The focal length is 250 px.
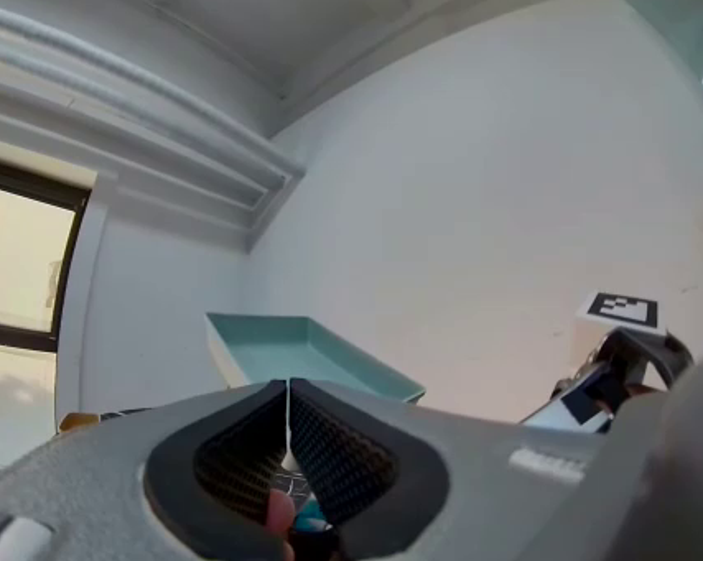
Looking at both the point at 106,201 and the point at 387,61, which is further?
the point at 387,61

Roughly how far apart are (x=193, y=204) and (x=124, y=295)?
696 millimetres

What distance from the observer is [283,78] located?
188.2 centimetres

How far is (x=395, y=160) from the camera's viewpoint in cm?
111.8

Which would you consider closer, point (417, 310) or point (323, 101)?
point (417, 310)

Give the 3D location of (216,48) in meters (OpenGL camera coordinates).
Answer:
(-0.994, 1.888, -1.311)

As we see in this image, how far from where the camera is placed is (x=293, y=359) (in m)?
0.30

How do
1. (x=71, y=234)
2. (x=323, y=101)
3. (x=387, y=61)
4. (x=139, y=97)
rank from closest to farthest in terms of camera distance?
(x=139, y=97) < (x=71, y=234) < (x=387, y=61) < (x=323, y=101)

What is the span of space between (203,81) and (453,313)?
211.5 centimetres

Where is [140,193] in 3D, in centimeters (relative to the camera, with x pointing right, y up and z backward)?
(-114.1, 47.6, -100.2)

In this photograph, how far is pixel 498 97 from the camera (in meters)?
0.88

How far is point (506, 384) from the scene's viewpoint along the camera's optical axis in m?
0.76

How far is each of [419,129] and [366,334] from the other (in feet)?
3.20

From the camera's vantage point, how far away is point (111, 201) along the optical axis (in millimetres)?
845

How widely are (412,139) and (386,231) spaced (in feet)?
1.54

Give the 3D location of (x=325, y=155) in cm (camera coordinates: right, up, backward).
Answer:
(-13.8, 75.2, -138.0)

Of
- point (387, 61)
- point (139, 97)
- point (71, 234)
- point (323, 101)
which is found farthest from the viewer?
point (323, 101)

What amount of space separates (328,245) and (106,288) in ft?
3.79

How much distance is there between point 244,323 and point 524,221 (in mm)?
939

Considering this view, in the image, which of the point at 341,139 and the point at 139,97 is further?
the point at 341,139

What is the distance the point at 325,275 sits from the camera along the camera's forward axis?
48.44 inches

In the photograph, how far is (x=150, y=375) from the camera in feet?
3.25

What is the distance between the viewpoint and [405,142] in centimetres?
110.3
